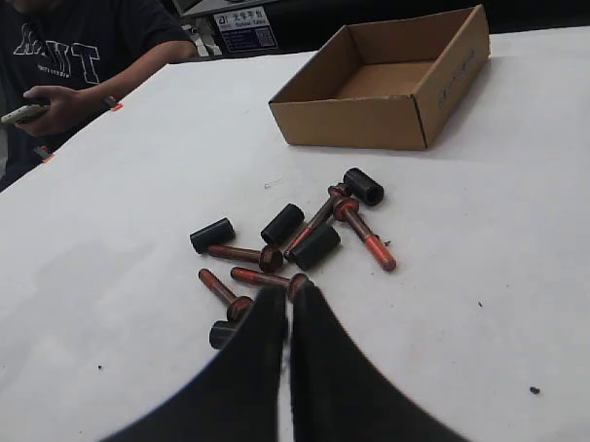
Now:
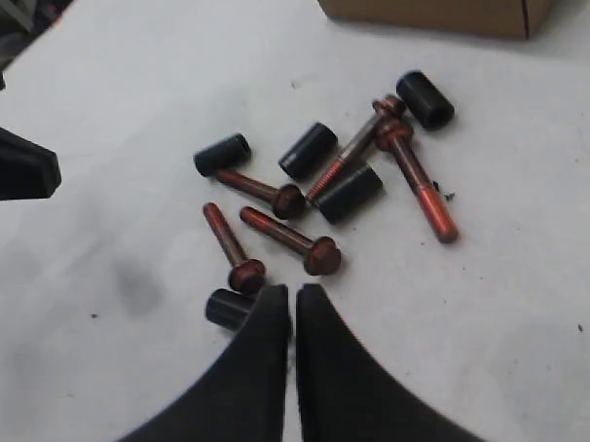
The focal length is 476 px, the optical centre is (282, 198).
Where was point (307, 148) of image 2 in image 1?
[282, 220]
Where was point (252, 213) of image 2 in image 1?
[241, 270]
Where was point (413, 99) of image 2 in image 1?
[355, 186]
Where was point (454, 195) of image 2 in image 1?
[390, 242]
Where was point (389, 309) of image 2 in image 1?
[353, 317]
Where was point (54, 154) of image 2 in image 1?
moved
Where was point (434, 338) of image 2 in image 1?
[386, 329]
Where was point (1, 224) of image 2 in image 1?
out of view
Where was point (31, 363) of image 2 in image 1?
[39, 414]
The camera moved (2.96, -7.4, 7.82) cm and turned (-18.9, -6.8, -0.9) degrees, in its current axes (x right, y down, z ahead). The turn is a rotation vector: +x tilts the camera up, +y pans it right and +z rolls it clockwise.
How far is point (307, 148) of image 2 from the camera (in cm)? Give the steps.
Same point in image 1: (282, 220)
Lens distortion: small
Without the rotation = (282, 220) rotated by (18.9, 6.8, 0.9) degrees = (341, 59)
Shift in y = 59 - 148 = -89 px
Pixels from centre = 59 - 198 = -139 px
Depth = (focal length * move down - pixels from centre * move ahead) / shift = (476 * (-7.4) - (-139) * 7.82) / (-89) = (-3522.4 - (-1086.98)) / (-89) = -2435.42 / (-89) = 27.4 cm
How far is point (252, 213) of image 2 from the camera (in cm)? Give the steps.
Same point in image 1: (241, 270)
Lens distortion: small
Without the rotation = (241, 270) rotated by (18.9, 6.8, 0.9) degrees = (298, 111)
Shift in y = 111 - 213 = -102 px
Pixels from centre = 111 - 198 = -87 px
Depth = (focal length * move down - pixels from centre * move ahead) / shift = (476 * (-7.4) - (-87) * 7.82) / (-102) = (-3522.4 - (-680.34)) / (-102) = -2842.06 / (-102) = 27.9 cm
